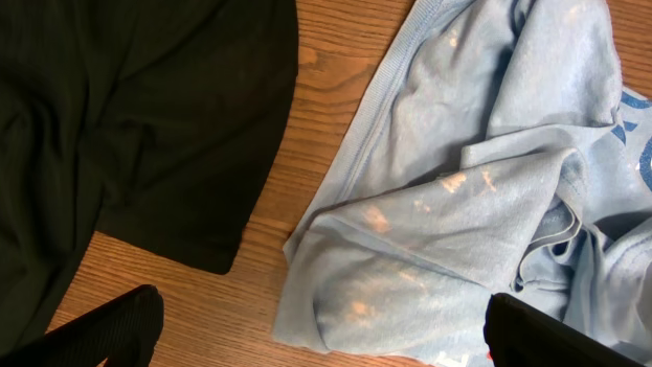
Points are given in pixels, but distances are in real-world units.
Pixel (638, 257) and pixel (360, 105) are 20 cm apart.
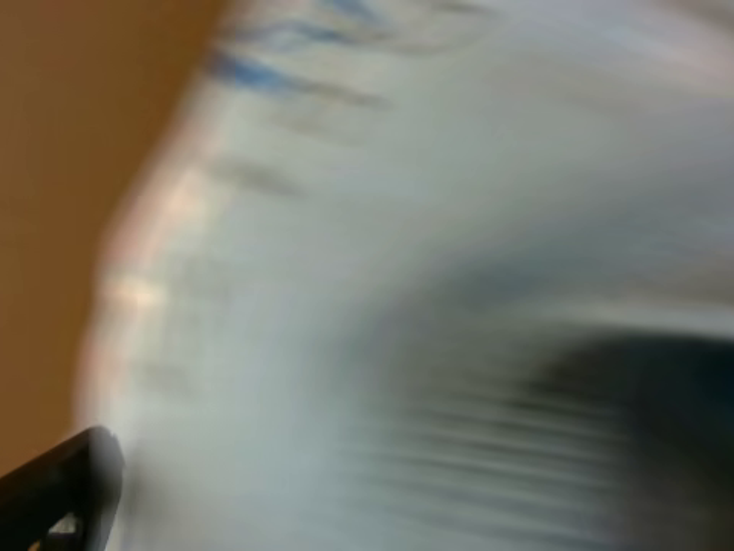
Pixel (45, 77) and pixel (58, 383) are 19 cm apart.
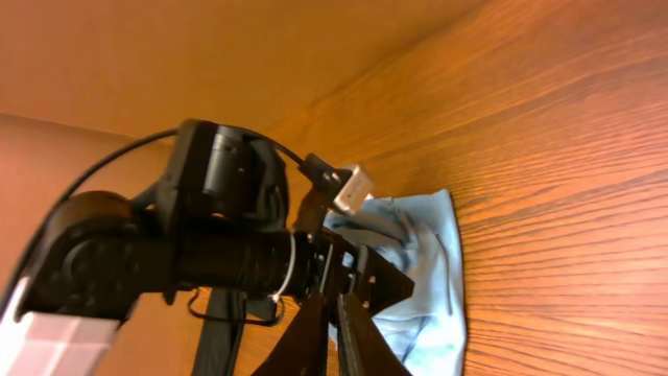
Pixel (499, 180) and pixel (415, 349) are 21 cm apart.
